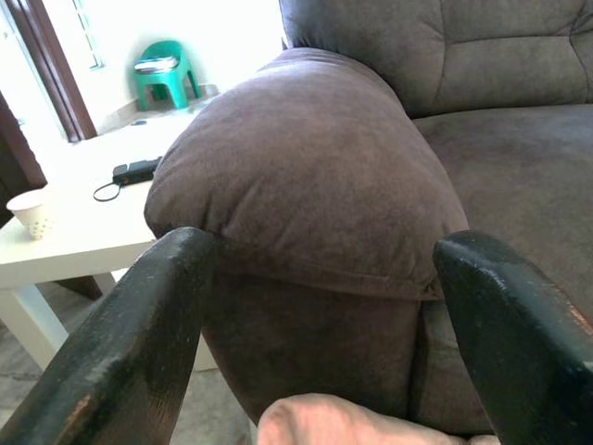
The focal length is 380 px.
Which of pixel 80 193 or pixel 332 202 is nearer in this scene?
pixel 332 202

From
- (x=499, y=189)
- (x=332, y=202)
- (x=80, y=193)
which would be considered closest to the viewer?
(x=332, y=202)

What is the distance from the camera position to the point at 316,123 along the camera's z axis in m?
0.288

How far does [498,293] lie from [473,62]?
719 millimetres

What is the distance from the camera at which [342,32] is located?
2.208 feet

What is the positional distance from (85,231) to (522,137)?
0.699m

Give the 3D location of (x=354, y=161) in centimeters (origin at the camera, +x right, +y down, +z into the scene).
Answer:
(4.0, -4.2, 26.5)

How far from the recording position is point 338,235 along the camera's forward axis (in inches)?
9.95

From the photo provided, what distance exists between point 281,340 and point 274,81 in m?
0.262

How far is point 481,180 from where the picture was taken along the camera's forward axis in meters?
0.435

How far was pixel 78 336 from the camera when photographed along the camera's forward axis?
0.197ft

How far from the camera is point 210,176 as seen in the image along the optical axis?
256 mm

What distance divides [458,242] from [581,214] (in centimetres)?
36.5

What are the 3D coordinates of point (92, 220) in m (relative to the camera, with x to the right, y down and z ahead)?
(-0.365, -0.002, 0.663)

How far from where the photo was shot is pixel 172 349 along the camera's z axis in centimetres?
7.0

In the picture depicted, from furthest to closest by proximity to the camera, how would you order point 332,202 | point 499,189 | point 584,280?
point 499,189
point 584,280
point 332,202

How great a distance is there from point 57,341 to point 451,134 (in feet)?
2.605

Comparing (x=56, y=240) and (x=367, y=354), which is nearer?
(x=367, y=354)

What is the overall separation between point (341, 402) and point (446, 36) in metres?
0.626

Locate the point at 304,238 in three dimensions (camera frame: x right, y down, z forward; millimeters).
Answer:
(4, 12, 254)

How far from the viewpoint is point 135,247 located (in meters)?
0.592

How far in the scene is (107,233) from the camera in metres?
0.620

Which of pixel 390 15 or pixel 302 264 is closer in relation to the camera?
pixel 302 264
